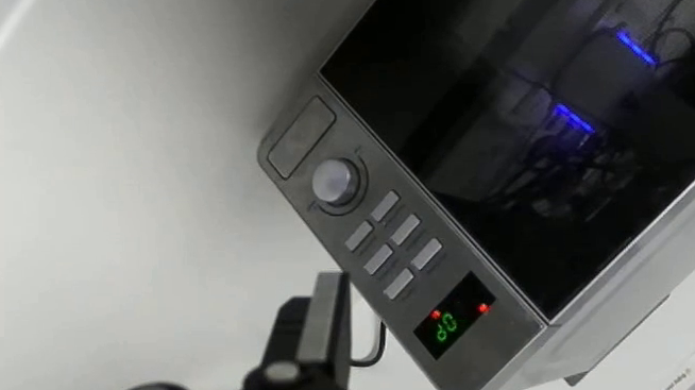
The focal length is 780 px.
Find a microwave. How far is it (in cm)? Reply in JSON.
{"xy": [582, 71], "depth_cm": 44.3}
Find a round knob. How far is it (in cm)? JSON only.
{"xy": [335, 183], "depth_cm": 48.4}
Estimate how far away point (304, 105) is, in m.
0.515
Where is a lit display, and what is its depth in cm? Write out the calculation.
Location: (454, 317)
Edges: (423, 346), (485, 286)
Size in pixels = √((485 - 423)² + (346 - 286)²) = 86 px
True size ≈ 5.1 cm
Distance = focal length × true size / size in pixels = 780 × 5.1 / 86 = 46.3 cm
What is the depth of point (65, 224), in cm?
49.9
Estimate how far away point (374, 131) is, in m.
0.488
